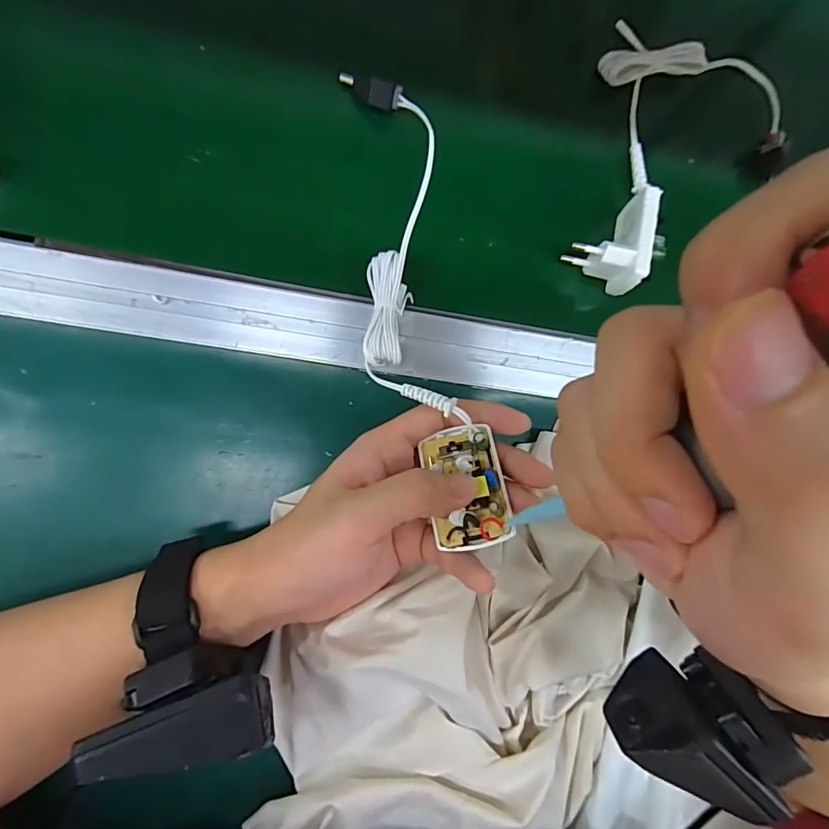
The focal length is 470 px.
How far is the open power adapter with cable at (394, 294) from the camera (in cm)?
27.9
